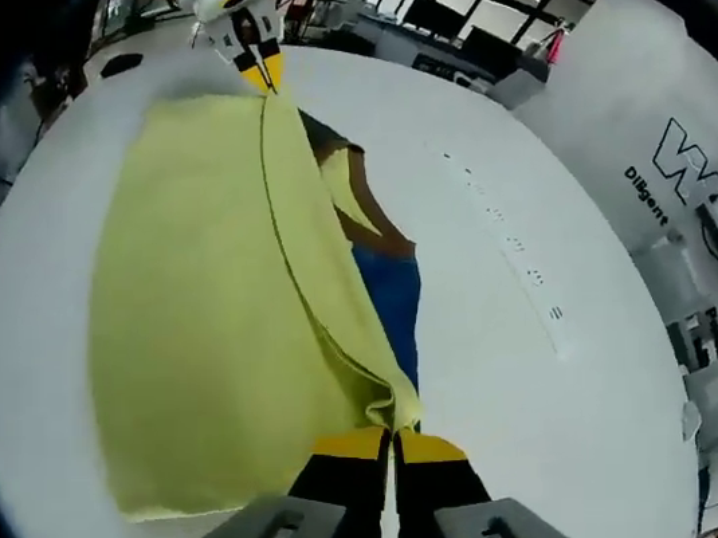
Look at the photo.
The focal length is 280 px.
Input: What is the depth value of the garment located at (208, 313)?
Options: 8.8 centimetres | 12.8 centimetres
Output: 12.8 centimetres
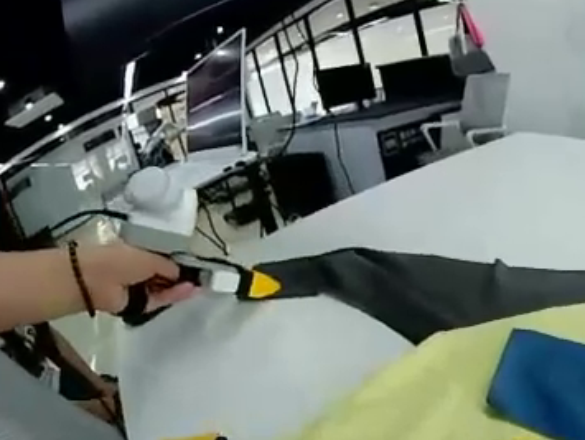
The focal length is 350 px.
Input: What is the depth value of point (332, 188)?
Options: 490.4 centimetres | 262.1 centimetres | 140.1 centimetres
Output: 262.1 centimetres
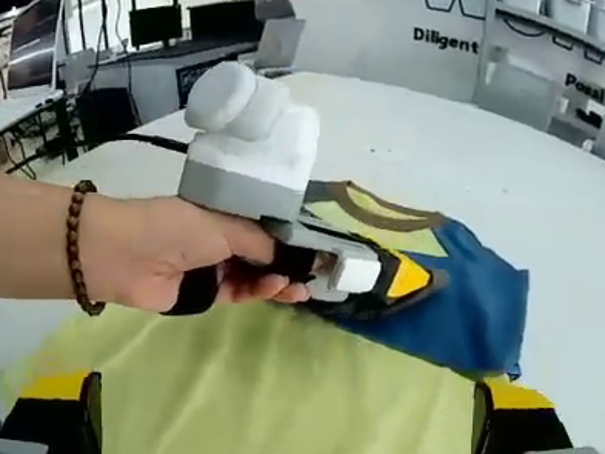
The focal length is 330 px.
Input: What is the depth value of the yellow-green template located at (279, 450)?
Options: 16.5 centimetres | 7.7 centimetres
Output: 16.5 centimetres
